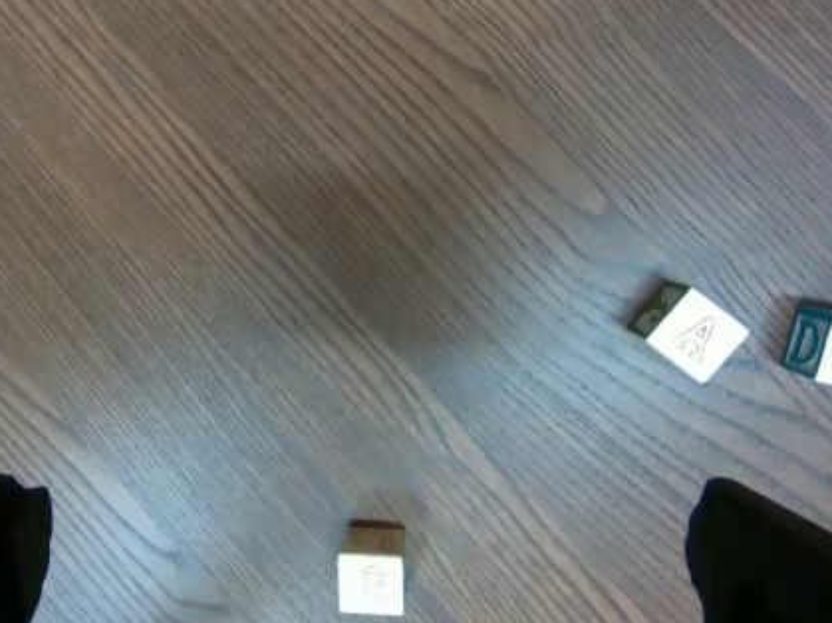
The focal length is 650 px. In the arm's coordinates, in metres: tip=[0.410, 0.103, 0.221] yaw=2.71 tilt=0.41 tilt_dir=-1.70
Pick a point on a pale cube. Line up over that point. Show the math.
Pale cube: at (695, 336)
Spot straight below the gripper: (399, 327)
Gap right in the image ≈ 0.127 m
Gap up in the image ≈ 0.004 m
Image right, in the arm's axes = (cos(yaw), sin(yaw)) = (cos(2.71), sin(2.71)) = (-0.908, 0.418)
Image up, in the arm's axes = (-sin(yaw), cos(yaw)) = (-0.418, -0.908)
Move = gap right × image right + gap up × image up = 0.127 × (-0.908, 0.418) + 0.004 × (-0.418, -0.908) = (-0.117, 0.049) m
New position = tip + move = (0.410, 0.103) + (-0.117, 0.049) = (0.293, 0.152) m
Distance to move = √((-0.117)² + 0.049²) = 0.127 m
Lined up before moving (within 0.02 m)? 0.127 ≥ 0.02, so no
